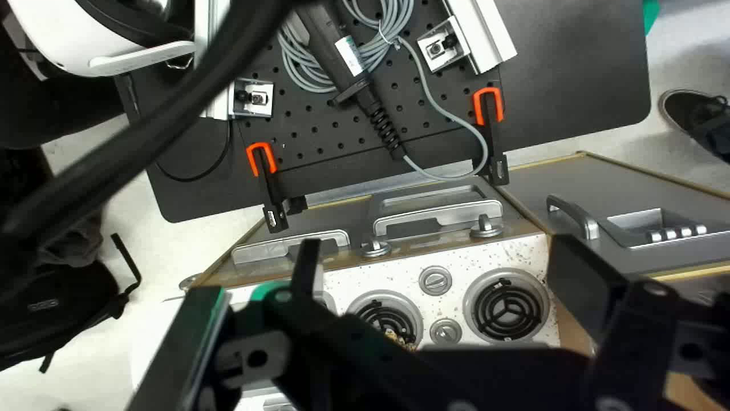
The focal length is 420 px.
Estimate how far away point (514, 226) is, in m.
0.708
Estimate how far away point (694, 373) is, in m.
0.115
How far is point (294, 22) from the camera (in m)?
0.461
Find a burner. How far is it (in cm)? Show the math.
Location: (505, 300)
Edges: (463, 307), (549, 302)
Size in the image = √((549 − 463)² + (307 − 302)²) = 86 px
True size ≈ 13.3 cm
Depth = focal length × true size ÷ size in the image = 420 × 13.3 ÷ 86 = 65.0 cm
